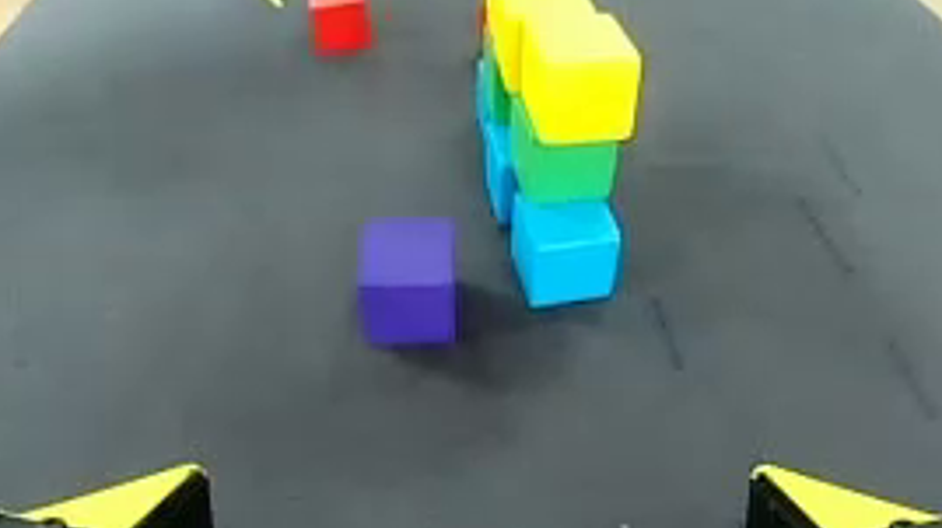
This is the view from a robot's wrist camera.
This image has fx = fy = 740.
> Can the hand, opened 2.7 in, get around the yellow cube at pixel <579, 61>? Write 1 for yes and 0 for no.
1
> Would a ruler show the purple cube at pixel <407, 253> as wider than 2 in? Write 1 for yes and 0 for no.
0
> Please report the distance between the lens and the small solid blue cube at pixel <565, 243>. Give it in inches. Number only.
9.5
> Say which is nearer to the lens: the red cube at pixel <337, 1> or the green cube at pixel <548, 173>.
green cube
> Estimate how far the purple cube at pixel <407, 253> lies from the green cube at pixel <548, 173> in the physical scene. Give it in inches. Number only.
2.0
